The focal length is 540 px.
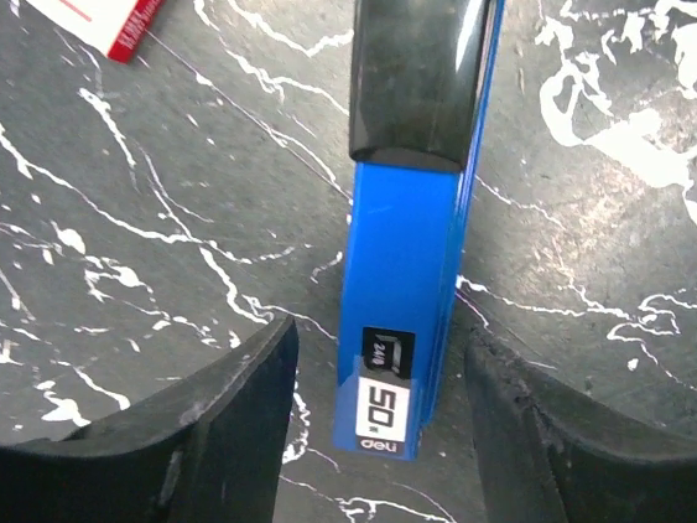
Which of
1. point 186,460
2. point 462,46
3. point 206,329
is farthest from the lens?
point 206,329

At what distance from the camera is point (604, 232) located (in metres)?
0.16

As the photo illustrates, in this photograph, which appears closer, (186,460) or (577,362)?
(186,460)

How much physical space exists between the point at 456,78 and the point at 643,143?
8.4 cm

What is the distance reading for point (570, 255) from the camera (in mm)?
159

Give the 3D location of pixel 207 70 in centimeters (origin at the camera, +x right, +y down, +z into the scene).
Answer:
(-4.3, -5.8, 16.7)

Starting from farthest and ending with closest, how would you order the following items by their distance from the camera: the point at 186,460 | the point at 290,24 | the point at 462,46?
1. the point at 290,24
2. the point at 462,46
3. the point at 186,460

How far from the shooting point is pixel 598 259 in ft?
0.52

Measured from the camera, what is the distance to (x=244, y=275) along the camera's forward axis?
6.95 inches

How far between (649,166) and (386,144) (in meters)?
0.09

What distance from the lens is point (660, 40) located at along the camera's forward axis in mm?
145

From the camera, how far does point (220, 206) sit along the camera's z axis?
0.569 ft

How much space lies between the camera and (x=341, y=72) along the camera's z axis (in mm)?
160

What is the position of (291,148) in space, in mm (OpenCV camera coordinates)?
(-17, -35, 167)

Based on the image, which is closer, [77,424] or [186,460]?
[186,460]

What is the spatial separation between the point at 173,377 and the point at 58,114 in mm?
93

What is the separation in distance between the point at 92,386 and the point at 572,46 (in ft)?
0.63

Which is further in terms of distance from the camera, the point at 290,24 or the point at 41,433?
the point at 41,433

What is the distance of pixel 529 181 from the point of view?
0.516ft

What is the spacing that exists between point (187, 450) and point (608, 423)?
6.1 centimetres

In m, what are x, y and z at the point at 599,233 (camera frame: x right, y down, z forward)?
(0.076, -0.008, 0.156)

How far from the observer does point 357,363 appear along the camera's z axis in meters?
0.13

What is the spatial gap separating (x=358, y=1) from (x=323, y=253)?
8.3 centimetres
